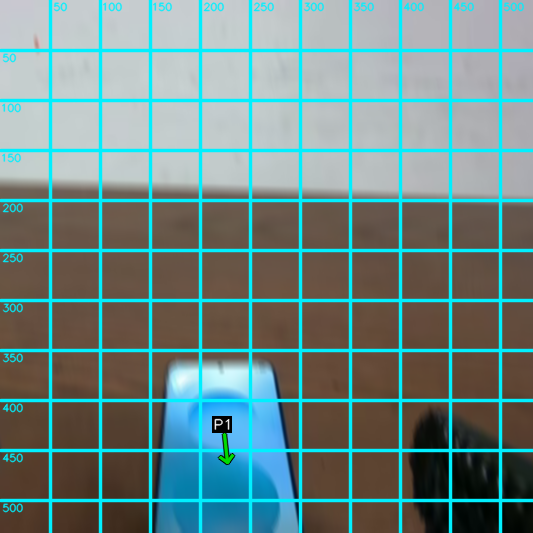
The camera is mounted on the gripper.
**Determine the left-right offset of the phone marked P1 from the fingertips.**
1.4 centimeters to the right.

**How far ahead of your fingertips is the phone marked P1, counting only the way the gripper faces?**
12.6 centimeters.

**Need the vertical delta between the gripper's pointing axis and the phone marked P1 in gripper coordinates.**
14.9 centimeters down.

